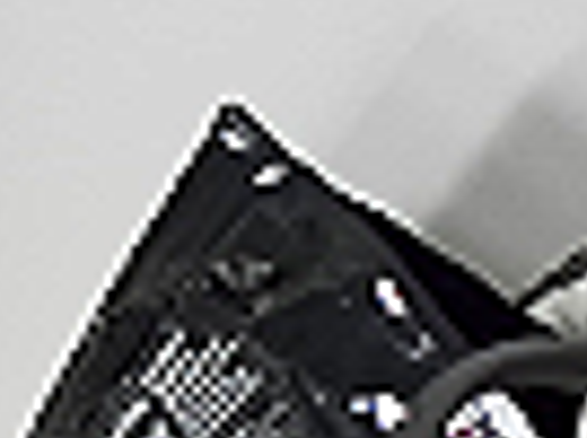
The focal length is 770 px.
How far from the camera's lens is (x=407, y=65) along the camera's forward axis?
289 millimetres

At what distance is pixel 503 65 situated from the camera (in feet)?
0.897

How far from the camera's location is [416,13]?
278 millimetres

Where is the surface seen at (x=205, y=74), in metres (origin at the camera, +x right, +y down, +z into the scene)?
(-0.038, -0.062, 0.330)

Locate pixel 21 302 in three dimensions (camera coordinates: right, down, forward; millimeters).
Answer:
(-176, 54, 484)

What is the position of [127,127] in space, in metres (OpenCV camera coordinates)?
(-0.080, -0.044, 0.365)

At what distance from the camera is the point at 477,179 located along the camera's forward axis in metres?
0.299

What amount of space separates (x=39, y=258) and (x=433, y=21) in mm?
282

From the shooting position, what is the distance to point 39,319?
0.486 m

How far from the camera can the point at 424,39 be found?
0.281 metres

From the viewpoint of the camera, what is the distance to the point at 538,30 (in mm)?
263

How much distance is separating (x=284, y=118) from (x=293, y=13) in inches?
1.77

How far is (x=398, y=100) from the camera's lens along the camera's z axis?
29.7 centimetres

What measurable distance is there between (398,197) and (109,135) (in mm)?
148

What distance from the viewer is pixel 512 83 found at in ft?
0.904
